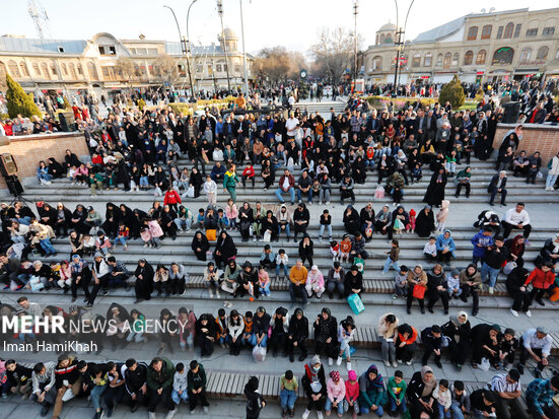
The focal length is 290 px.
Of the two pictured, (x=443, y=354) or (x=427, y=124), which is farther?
(x=427, y=124)

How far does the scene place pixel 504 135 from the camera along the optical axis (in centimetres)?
1230

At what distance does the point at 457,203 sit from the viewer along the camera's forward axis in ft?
35.5

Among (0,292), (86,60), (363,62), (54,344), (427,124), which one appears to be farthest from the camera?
(363,62)

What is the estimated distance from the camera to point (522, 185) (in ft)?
37.0

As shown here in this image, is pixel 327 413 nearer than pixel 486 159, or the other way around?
pixel 327 413

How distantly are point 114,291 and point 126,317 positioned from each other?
1.96 m

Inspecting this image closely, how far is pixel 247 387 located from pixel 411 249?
243 inches

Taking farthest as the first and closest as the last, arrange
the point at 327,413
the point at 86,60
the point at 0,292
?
the point at 86,60 → the point at 0,292 → the point at 327,413

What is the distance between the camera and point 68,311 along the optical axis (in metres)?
7.60

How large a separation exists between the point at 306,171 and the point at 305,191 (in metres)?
0.73

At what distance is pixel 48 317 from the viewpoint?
6.95 m

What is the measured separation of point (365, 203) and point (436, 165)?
11.3 ft

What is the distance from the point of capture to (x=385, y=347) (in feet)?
20.3

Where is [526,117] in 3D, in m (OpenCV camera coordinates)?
(11.69, -4.38, 13.67)

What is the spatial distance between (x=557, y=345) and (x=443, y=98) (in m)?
19.1

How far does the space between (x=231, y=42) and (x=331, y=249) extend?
69794 millimetres

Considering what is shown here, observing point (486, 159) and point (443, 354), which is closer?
point (443, 354)

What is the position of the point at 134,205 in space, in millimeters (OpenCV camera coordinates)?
(-5890, -172, 11946)

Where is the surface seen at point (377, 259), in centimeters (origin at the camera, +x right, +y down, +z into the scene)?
(295, 148, 870)

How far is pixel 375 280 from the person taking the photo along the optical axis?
8.08 metres

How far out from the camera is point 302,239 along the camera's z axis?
8555 mm

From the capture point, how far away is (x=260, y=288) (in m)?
7.83
